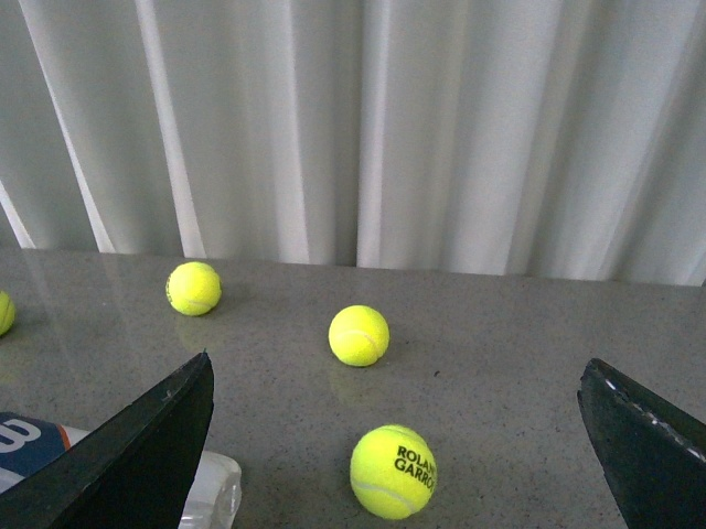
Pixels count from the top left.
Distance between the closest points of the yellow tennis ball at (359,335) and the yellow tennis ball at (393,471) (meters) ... 0.124 m
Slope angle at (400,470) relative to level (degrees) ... 32 degrees
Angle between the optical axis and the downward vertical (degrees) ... 60 degrees
